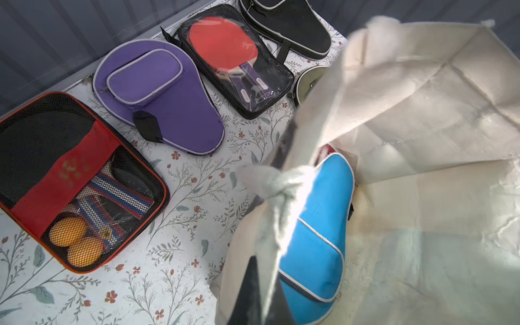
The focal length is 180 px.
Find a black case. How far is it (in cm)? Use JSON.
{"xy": [277, 76], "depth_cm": 43.5}
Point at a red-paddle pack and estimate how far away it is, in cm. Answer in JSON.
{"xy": [84, 193], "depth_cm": 28.9}
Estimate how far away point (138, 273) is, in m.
0.303
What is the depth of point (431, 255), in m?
0.228
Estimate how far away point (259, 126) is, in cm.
42.4
